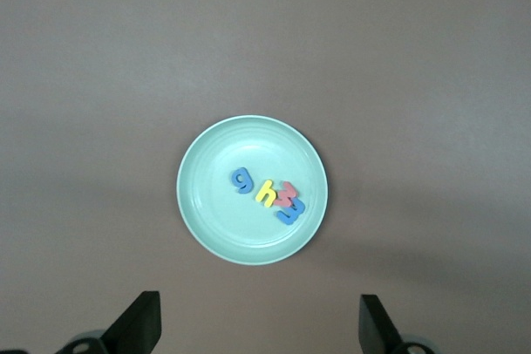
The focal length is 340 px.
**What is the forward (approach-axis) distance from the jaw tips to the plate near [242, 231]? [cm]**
31.1 centimeters.

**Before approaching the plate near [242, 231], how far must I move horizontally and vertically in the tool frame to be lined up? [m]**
0.045 meters left and 0.033 meters down.

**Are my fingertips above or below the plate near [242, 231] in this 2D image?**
Below.

